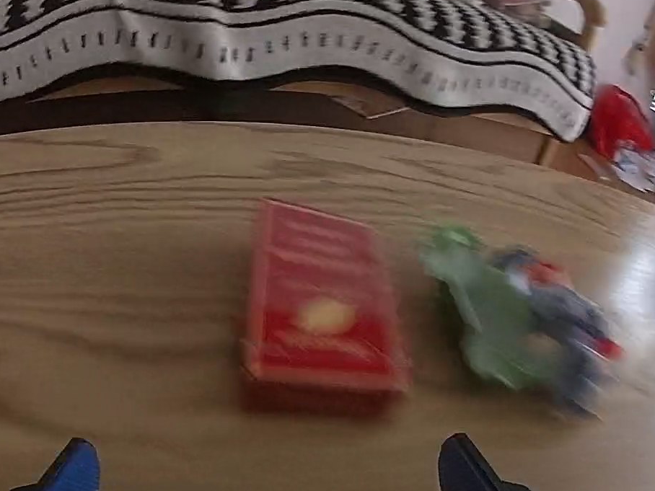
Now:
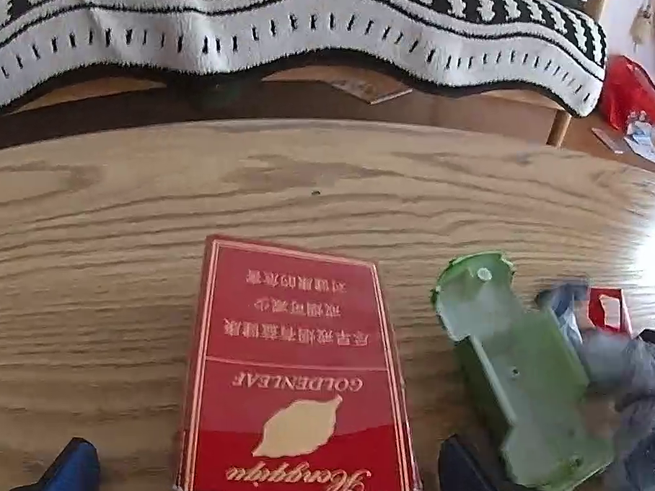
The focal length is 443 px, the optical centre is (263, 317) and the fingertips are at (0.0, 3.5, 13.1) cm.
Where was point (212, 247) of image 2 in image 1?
[265, 203]
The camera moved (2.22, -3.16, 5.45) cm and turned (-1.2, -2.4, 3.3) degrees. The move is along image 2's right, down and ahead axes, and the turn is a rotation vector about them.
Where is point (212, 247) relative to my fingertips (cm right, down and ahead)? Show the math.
Same point in image 1: (265, 203)
Lens distortion: small
Without the rotation = (265, 203) rotated by (1.2, 2.4, -3.3) degrees = (277, 193)
Parallax in x = 277 - 212 = 65 px
Pixels from centre = 277 - 263 = 14 px
Depth = (focal length × move right - pixels from centre × move ahead) / parallax = (443 × 2.22 - 14 × 5.45) / 65 = (983.46 - 76.3) / 65 = 907.16 / 65 = 14.0 cm
Right of the camera = (x - centre x) × depth / focal length = (212 - 263) × 14.0 / 443 = -1.6 cm
Down from the camera = (y - centre y) × depth / focal length = (247 - 317) × 14.0 / 443 = -2.2 cm
From the fingertips = (right, down, depth) - fingertips = (-1.6, -2.2, 14.0) - (0.0, 3.5, 13.1) = (-1.6, -5.7, 0.9) cm
Between the fingers? no
